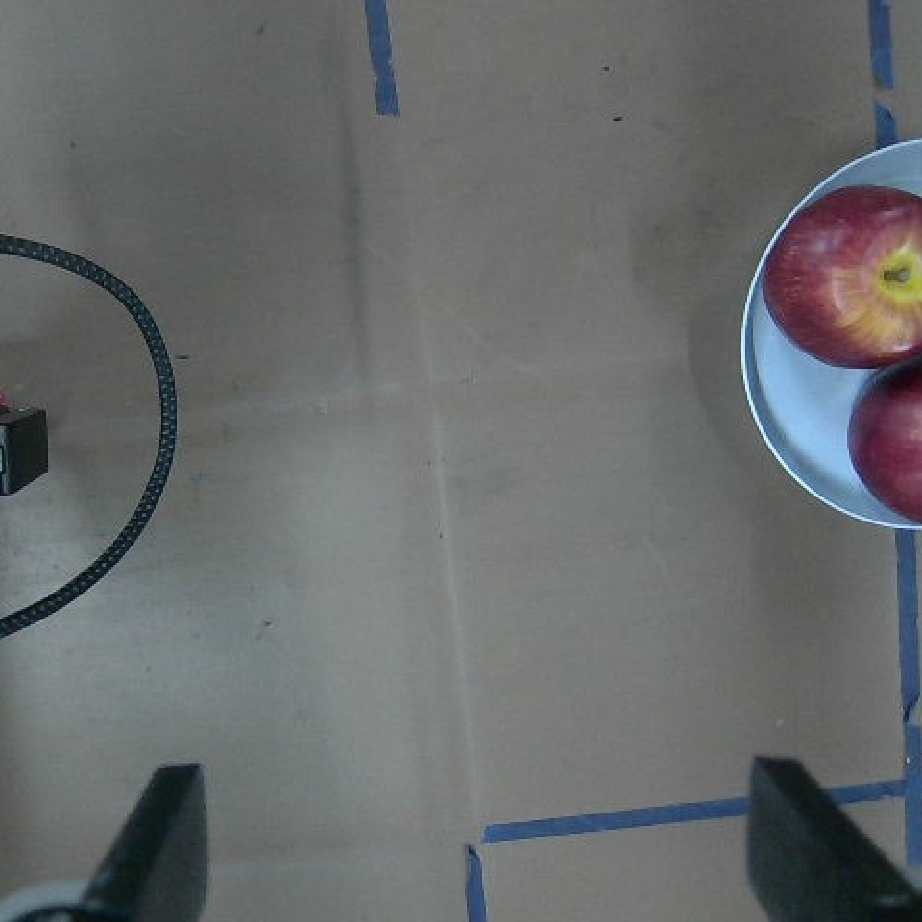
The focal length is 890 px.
Relative to my gripper, is the plate @ 800,398 on the left or the right?
A) left
B) right
Answer:
B
In the tool frame, what's the up-or-down component of the offset to the plate @ 800,398 from the tool axis?
A) 0.063m up
B) 0.063m down
Answer:
A
How much up-down offset separates the apple @ 869,267 from the TCP's approach line in the tool frame?
A) 0.118m down
B) 0.118m up
Answer:
B
Is the apple @ 869,267 beyond where the jaws end up after a 0.4m advance along their pointing direction?
A) Yes
B) No
Answer:
B
Please report the left/right offset of the apple @ 869,267 from the gripper.
A) 0.178m right
B) 0.178m left
Answer:
A
How much distance separates the camera from the plate @ 800,398?
A) 0.221m
B) 1.700m
C) 0.861m
D) 0.436m
Answer:
D
